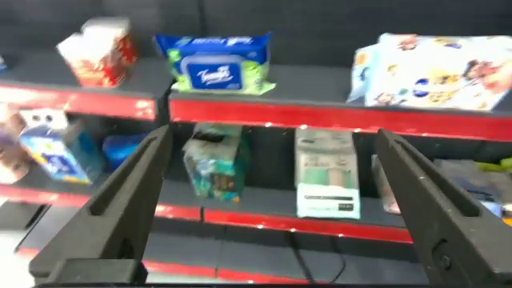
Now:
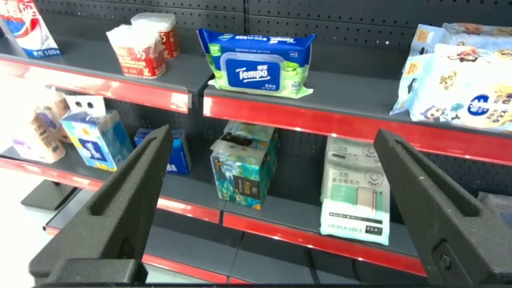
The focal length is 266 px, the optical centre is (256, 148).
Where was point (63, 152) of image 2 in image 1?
[26, 169]
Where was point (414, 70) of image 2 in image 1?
[363, 61]
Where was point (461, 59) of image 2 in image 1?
[403, 48]
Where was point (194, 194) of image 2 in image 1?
[171, 195]
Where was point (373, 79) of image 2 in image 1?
[330, 68]
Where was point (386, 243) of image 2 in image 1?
[358, 217]
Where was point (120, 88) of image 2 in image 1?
[80, 100]
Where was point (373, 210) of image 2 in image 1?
[343, 188]
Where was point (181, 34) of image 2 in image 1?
[136, 37]
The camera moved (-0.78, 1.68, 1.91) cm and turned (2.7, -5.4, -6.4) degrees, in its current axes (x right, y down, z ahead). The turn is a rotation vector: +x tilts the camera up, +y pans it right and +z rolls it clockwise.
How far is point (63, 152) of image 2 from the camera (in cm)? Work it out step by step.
In image 1: (26, 169)
Lens distortion: small
Corrected for the turn = (26, 169) rotated by (-2.7, 5.4, 6.4) degrees = (65, 157)
Disparity in y = 157 - 152 = 5 px, too small to triangulate
Estimated depth: about 86.1 cm
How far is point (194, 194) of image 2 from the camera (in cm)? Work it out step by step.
In image 1: (171, 195)
Lens distortion: small
Corrected for the turn = (171, 195) rotated by (-2.7, 5.4, 6.4) degrees = (192, 198)
Disparity in y = 198 - 194 = 4 px, too small to triangulate
Estimated depth: about 78.0 cm
